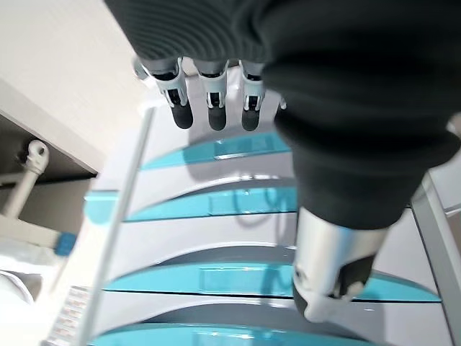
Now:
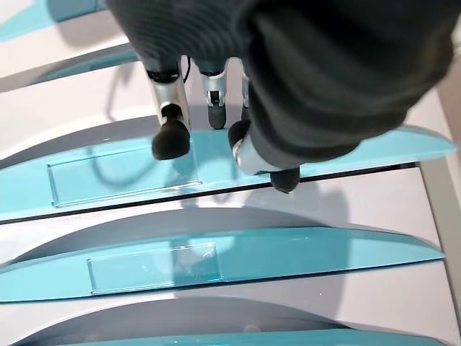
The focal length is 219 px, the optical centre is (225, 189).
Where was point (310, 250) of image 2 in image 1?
out of view
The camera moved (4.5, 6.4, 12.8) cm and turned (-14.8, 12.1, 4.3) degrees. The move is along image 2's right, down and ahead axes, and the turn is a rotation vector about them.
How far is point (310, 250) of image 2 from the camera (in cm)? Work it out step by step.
In image 1: out of view, so can't triangulate
Estimated depth ~ 12.2 cm
